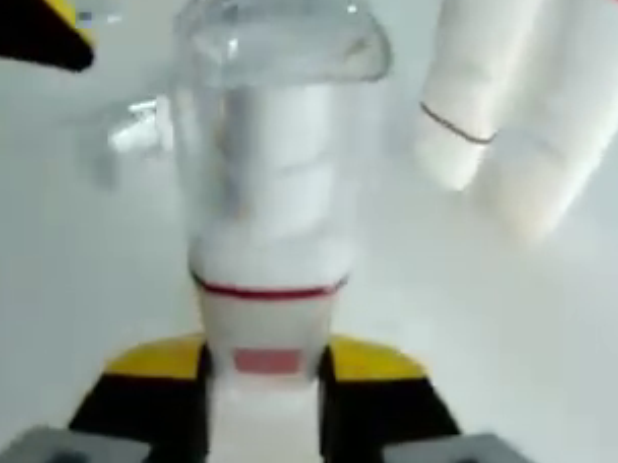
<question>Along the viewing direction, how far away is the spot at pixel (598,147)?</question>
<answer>14.2cm</answer>
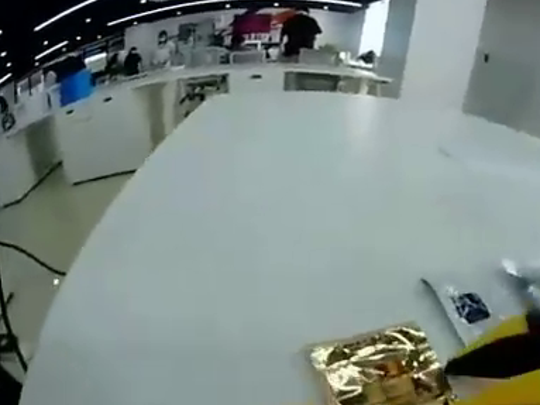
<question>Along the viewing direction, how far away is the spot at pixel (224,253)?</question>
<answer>20.8cm</answer>
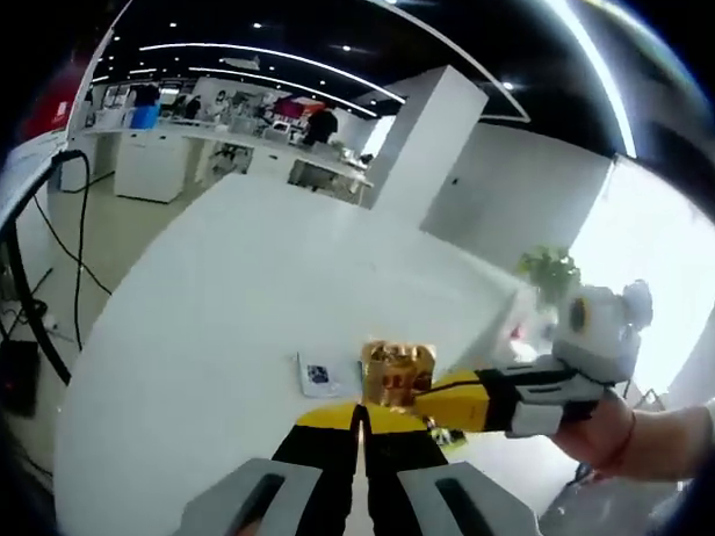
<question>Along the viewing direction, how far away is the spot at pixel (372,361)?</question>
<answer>13.8cm</answer>
